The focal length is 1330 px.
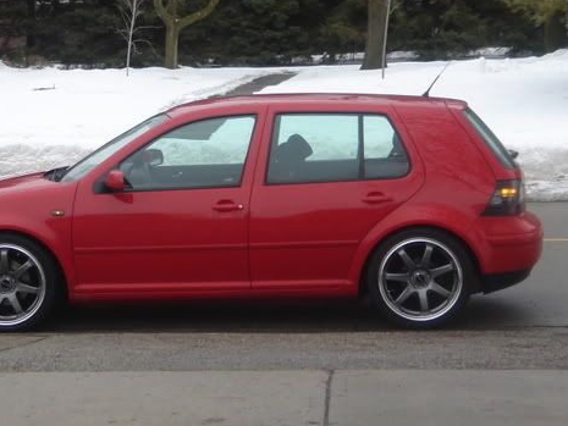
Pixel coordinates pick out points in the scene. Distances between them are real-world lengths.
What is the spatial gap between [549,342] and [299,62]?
50608mm

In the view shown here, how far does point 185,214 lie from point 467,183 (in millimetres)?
1839

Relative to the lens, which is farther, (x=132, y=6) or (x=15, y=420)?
(x=132, y=6)

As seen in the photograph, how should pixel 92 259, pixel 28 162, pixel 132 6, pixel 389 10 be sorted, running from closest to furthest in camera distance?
pixel 92 259 < pixel 28 162 < pixel 389 10 < pixel 132 6

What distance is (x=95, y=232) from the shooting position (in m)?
8.62

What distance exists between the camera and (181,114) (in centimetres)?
890

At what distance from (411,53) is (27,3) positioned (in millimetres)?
17314

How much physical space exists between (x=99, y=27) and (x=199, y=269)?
165 ft

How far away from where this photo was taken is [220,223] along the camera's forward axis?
8.61 meters

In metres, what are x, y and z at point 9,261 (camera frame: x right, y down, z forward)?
(-1.81, 0.32, 8.67)

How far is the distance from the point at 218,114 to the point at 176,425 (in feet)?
9.81

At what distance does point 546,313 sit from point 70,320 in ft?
10.8

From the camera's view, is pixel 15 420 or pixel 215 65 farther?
pixel 215 65

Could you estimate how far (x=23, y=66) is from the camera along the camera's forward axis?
56807 mm

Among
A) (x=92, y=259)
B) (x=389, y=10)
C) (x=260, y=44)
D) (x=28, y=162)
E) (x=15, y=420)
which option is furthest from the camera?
(x=260, y=44)

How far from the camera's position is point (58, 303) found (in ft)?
29.0

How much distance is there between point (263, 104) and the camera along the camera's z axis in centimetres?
892

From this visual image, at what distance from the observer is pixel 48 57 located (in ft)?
196

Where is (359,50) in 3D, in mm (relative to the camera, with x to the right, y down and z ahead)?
(3261, -7015, 57767)

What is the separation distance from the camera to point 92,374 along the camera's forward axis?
737 cm

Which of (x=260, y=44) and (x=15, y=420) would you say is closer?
(x=15, y=420)

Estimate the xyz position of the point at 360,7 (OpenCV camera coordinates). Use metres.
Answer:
(3.23, -8.65, 56.45)

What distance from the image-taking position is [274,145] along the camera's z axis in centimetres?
877
